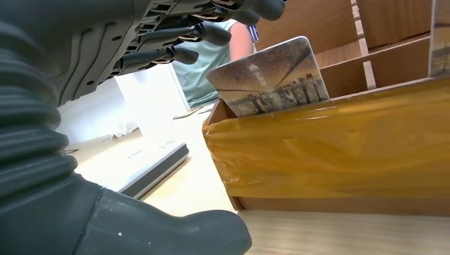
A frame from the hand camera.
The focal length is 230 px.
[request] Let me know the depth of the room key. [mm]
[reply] 110 millimeters
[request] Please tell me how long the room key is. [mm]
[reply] 52 millimeters
